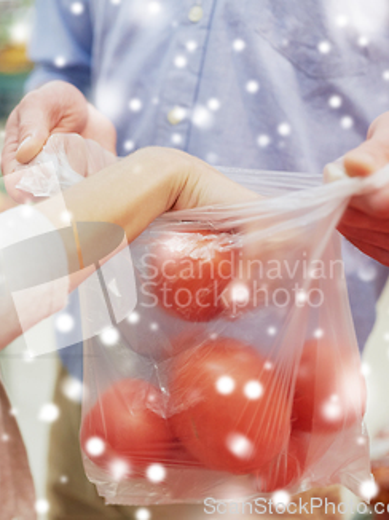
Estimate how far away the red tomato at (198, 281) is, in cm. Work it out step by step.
Endpoints: (192, 231), (192, 321)
Actual size ≈ 7.2 cm
Size in pixels = 321 - 231 = 90 px
Focal length ≈ 490 px
Depth = focal length × actual size / size in pixels = 490 × 7.2 / 90 = 39.2 cm
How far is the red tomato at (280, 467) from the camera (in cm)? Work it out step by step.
Endpoints: (306, 439), (261, 491)
Actual size ≈ 6.1 cm
Size in pixels = √((306 - 261)² + (491 - 439)²) = 69 px
Depth = focal length × actual size / size in pixels = 490 × 6.1 / 69 = 43.3 cm
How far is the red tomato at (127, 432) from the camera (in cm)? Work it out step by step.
Endpoints: (134, 378), (134, 474)
Actual size ≈ 8.4 cm
Size in pixels = 474 - 378 = 96 px
Depth = focal length × actual size / size in pixels = 490 × 8.4 / 96 = 42.9 cm
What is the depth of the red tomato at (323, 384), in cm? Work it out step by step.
Endpoints: (325, 337), (325, 432)
Actual size ≈ 8.3 cm
Size in pixels = 432 - 337 = 95 px
Depth = focal length × actual size / size in pixels = 490 × 8.3 / 95 = 42.8 cm
